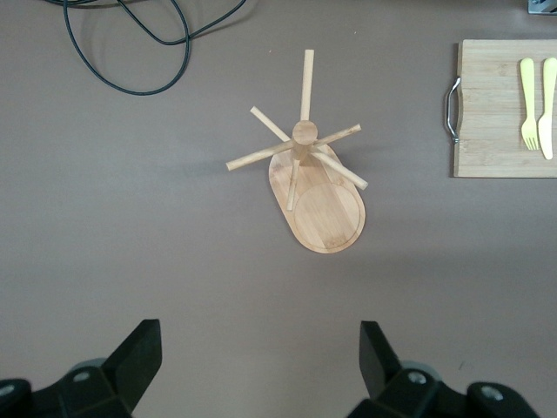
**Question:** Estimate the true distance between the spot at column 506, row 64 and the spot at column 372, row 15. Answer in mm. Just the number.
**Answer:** 250

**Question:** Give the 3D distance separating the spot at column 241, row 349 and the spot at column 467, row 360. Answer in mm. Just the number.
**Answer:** 434

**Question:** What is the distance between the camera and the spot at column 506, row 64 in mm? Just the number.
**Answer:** 585

